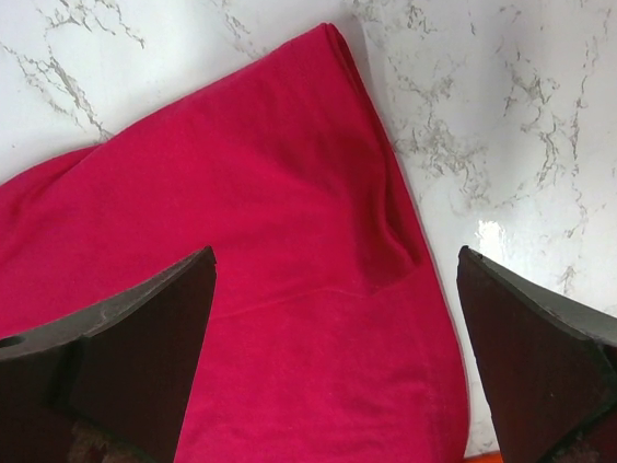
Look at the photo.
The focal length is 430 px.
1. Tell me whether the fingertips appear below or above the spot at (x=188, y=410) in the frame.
In the frame, the fingertips are above the spot at (x=188, y=410).
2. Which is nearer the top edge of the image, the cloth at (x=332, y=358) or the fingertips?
The fingertips are nearer the top of the image than the cloth at (x=332, y=358).
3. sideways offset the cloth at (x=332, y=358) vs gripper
From here, 0.3 centimeters left.
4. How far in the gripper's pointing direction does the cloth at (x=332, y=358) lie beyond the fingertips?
0.7 centimeters from the fingertips.
